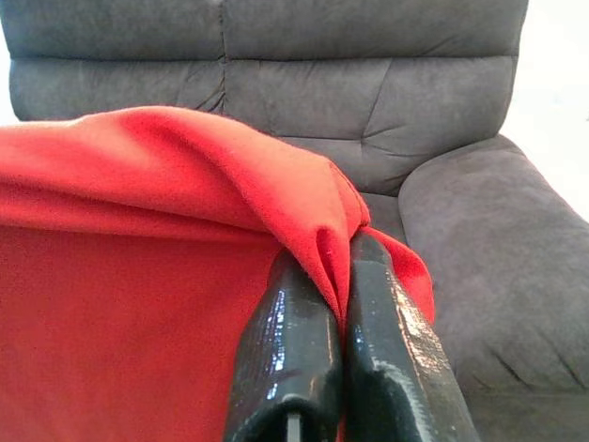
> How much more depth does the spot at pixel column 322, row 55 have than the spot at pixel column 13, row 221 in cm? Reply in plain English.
The spot at pixel column 322, row 55 is farther by 80.3 cm.
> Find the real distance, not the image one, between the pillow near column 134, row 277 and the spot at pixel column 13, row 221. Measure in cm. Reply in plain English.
That's roughly 3.5 cm.
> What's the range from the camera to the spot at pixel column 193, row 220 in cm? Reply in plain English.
That's 9.6 cm.
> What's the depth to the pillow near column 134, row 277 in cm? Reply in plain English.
About 11.7 cm from the camera.
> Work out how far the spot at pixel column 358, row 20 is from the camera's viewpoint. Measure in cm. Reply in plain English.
Its depth is about 84.6 cm.
